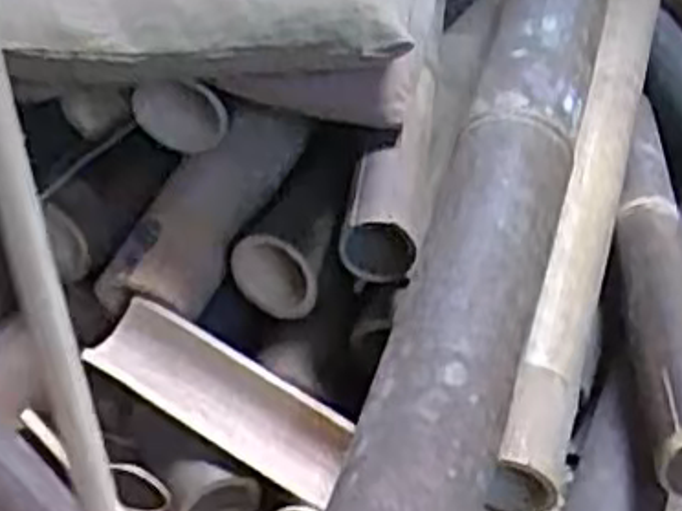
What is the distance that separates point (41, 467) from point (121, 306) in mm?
173

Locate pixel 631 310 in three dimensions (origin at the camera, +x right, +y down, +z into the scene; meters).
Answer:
(0.204, 0.038, 0.761)

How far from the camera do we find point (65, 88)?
2.593 feet

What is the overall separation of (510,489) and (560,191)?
203 mm

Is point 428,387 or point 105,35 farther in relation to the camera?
point 105,35

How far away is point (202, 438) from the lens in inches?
28.38

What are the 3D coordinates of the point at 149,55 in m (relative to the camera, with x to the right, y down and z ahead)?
(-0.118, -0.124, 0.720)

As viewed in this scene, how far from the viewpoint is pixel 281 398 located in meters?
0.74

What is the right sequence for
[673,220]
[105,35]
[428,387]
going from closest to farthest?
1. [428,387]
2. [105,35]
3. [673,220]

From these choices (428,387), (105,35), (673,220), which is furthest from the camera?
(673,220)

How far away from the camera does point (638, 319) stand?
0.74m

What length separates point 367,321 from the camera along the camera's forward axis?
740mm

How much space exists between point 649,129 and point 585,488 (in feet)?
1.13

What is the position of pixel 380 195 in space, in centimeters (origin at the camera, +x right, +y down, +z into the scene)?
(2.7, -4.1, 75.7)

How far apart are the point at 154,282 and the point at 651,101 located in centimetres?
45.6

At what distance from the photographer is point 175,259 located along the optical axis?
2.578ft

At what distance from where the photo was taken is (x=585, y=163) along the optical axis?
805 millimetres

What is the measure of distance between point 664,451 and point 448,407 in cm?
14.2

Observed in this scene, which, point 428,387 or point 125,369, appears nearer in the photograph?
point 428,387

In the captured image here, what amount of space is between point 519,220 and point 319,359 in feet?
0.56

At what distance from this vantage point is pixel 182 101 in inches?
30.46

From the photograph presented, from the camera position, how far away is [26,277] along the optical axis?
25.4 cm
